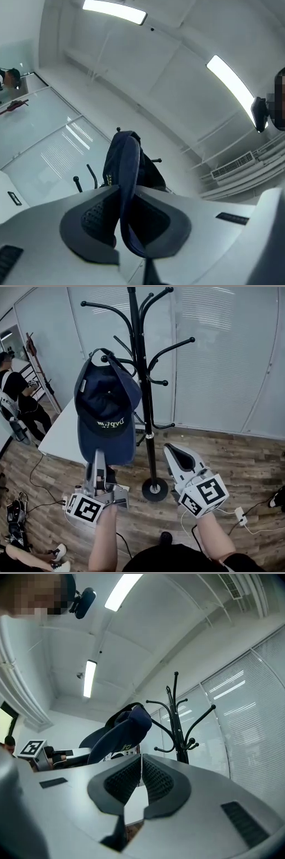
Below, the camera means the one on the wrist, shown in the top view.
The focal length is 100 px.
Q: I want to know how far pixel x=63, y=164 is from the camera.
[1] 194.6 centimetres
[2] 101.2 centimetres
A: 2
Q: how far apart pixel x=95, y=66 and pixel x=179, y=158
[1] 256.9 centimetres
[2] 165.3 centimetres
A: 1
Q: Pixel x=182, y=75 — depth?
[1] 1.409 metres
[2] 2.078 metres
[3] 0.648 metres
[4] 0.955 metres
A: 1
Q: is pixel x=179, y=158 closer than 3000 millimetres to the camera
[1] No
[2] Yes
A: 2
